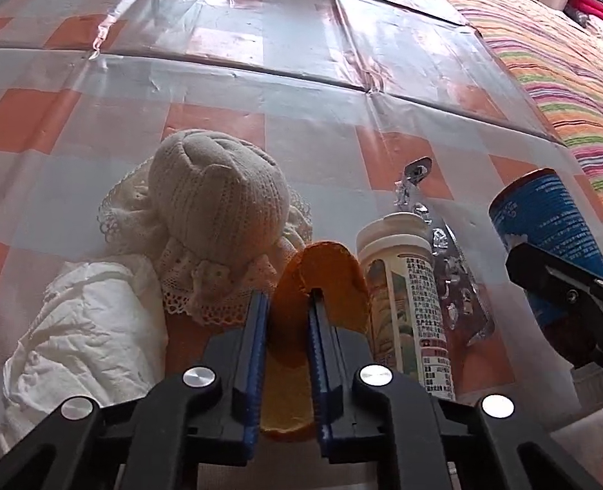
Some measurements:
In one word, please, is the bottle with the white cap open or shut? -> Shut
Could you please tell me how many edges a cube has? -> A cube has twelve edges.
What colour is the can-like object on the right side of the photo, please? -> Mostly blue
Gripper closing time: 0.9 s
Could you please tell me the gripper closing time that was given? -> 0.9 s
Could you estimate how far the orange peel near 319,279 is from the camera (inches)? A rough figure will do. Digits only. -> 5
Pixel 13,234 or pixel 91,364: which one is farther away from the camera? -> pixel 13,234
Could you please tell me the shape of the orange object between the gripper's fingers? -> It has a rounded, elongated oval shape.
